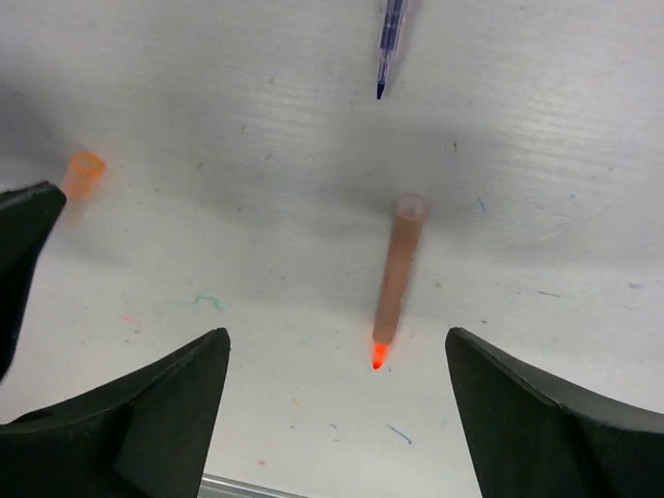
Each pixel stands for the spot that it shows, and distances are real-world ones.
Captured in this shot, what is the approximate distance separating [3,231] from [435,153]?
0.156 meters

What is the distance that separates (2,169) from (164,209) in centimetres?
8.1

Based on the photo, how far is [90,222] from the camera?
7.90 inches

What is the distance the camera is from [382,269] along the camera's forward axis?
7.29 inches

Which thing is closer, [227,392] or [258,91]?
[258,91]

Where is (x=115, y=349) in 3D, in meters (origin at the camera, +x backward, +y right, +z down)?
(-0.266, -0.148, 0.061)

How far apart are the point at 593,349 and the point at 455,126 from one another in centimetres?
13.0

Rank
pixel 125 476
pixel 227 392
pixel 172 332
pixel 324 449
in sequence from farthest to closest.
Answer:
pixel 324 449 > pixel 227 392 > pixel 172 332 > pixel 125 476

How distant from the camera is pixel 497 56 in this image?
126mm

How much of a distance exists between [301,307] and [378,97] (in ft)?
0.372

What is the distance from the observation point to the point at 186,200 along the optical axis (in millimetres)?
182

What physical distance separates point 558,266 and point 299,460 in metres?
0.245

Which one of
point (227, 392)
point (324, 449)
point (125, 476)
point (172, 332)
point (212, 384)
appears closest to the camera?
point (125, 476)

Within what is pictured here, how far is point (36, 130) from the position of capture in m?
0.174

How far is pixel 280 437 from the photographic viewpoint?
0.297m

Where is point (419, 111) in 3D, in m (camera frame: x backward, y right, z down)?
(-0.141, 0.027, -0.050)

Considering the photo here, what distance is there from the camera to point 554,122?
13.5 cm

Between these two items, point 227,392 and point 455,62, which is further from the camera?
point 227,392

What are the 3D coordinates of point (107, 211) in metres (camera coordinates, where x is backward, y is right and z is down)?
(-0.194, -0.112, -0.021)

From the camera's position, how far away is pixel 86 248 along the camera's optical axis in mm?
213

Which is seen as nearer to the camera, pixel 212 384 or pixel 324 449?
pixel 212 384

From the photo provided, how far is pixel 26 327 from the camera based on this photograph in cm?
27.0

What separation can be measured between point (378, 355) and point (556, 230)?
109mm
